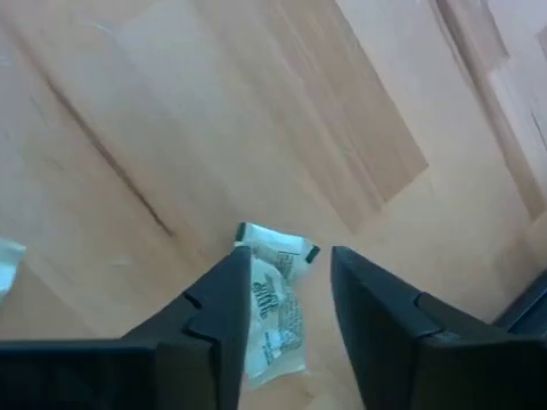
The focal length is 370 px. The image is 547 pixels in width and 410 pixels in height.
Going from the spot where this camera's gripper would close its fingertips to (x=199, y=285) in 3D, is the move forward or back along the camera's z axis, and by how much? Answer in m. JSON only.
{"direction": "back", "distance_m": 0.031}

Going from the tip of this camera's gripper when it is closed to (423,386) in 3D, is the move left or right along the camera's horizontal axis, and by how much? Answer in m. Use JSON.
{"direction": "right", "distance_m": 0.017}

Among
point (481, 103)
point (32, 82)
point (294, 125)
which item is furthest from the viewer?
point (481, 103)

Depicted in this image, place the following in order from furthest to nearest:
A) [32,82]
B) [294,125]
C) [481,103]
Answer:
[481,103]
[294,125]
[32,82]

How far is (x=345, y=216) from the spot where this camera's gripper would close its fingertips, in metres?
0.04

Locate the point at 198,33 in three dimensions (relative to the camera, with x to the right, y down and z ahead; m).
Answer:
(-0.024, -0.054, 0.116)

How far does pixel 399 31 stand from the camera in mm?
137

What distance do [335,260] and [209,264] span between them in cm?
4.4

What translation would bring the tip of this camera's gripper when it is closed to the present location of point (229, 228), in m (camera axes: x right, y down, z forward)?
(-0.023, -0.010, 0.017)

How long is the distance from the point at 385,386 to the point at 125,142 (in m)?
0.10

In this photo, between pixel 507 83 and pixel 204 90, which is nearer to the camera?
pixel 204 90

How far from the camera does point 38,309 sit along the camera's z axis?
0.11m

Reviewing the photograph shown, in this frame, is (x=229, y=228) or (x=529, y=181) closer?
(x=229, y=228)

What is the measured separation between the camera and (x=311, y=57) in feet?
0.42

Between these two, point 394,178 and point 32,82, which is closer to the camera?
point 32,82

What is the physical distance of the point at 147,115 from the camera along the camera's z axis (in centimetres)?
11.5

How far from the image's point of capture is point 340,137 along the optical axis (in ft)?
0.44

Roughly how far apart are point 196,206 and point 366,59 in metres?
0.08

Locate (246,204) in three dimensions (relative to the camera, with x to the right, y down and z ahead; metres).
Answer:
(-0.009, 0.000, 0.128)

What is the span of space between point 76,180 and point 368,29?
11.1cm

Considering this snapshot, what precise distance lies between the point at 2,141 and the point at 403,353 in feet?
0.38

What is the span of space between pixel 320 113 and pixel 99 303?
0.320 ft

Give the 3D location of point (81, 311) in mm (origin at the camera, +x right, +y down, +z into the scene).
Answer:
(-61, 34, 116)

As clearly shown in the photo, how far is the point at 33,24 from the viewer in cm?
10.3

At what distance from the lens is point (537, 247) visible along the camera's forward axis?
0.17 meters

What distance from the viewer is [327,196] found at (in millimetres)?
136

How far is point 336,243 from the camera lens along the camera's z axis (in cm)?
13.9
